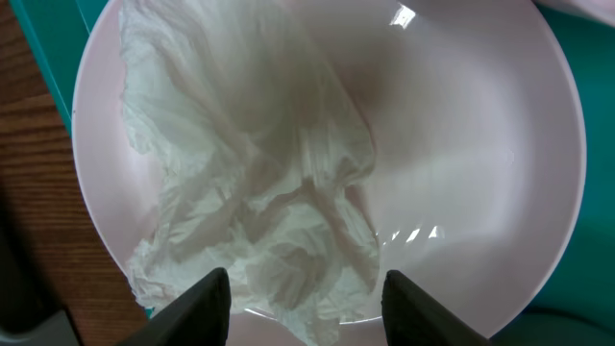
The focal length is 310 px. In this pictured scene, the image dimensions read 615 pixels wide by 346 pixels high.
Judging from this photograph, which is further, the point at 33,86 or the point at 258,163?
the point at 33,86

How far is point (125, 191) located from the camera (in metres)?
0.138

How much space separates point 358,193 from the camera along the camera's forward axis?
12.9 centimetres

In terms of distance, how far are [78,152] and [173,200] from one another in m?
0.043

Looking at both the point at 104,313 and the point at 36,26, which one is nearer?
the point at 36,26

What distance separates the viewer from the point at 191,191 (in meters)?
0.123

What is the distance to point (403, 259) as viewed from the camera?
137 millimetres

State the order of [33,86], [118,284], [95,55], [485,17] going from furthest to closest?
[118,284] → [33,86] → [95,55] → [485,17]

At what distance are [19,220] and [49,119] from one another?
2.90 inches

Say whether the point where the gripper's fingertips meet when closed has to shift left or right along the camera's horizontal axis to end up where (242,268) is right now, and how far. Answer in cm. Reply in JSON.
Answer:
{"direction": "left", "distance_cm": 2.5}

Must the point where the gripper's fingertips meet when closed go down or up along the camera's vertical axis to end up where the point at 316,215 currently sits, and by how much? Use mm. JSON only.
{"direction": "up", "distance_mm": 18}

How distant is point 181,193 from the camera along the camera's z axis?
0.125 metres

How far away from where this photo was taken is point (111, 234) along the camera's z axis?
0.139m

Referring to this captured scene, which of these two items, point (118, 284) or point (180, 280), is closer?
point (180, 280)

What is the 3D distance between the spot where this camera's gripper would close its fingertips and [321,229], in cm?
3.1

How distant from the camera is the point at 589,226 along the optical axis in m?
0.123

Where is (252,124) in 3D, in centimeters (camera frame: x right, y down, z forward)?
(-2.0, -1.8, 11.7)

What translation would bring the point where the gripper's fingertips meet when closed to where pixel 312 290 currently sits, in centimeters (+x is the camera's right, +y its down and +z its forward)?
(0.3, 1.3, 3.0)

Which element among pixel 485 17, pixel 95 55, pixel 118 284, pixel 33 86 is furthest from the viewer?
pixel 118 284

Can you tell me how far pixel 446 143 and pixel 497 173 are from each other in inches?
0.82

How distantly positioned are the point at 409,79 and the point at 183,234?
0.339 ft

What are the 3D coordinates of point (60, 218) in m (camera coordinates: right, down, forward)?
(-0.139, 0.027, 0.176)

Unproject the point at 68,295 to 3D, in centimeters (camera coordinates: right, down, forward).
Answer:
(-15.2, 8.0, 19.8)

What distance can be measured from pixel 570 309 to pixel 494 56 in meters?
0.120

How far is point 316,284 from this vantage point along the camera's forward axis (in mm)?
125

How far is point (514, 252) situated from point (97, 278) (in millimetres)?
220

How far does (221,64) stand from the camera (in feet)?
0.363
